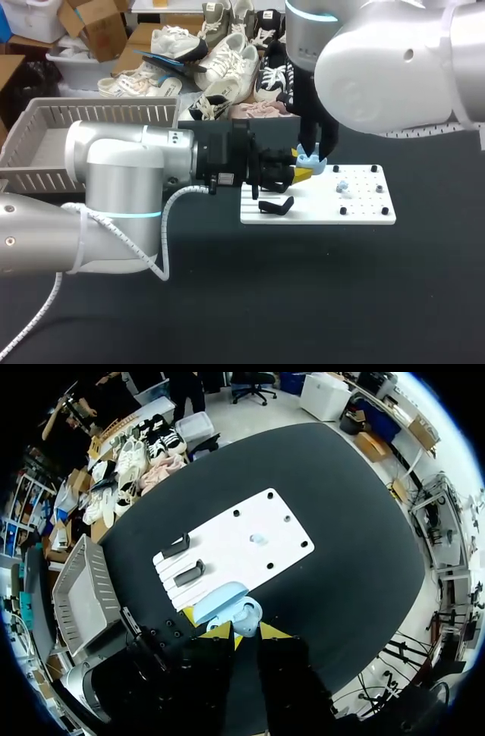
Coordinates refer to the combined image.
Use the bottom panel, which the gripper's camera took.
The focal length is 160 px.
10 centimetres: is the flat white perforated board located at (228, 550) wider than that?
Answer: Yes
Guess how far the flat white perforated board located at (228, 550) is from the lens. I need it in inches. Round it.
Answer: Looks like 12 inches.
